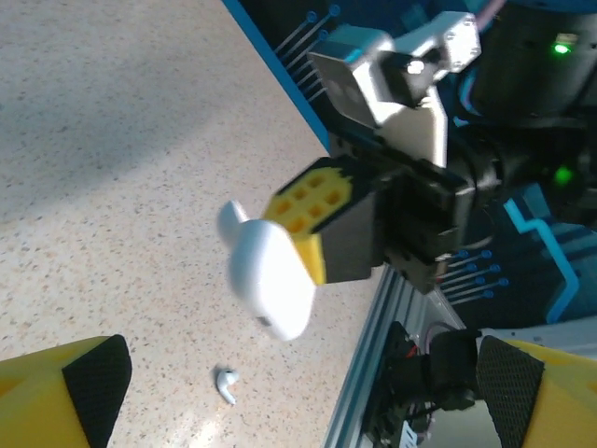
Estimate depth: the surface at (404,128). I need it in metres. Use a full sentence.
In this image, the depth of the surface at (404,128) is roughly 0.194 metres.
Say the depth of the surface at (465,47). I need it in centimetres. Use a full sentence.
The distance between the lens and the surface at (465,47) is 15.8 centimetres.
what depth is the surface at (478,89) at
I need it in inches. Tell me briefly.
The surface at (478,89) sits 8.3 inches from the camera.
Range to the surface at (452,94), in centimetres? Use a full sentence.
From where the picture was taken, the surface at (452,94) is about 59.6 centimetres away.
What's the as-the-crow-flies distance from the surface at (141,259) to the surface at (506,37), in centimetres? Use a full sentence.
The segment joining the surface at (141,259) and the surface at (506,37) has a length of 32.1 centimetres.
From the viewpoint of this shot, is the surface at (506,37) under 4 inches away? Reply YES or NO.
NO
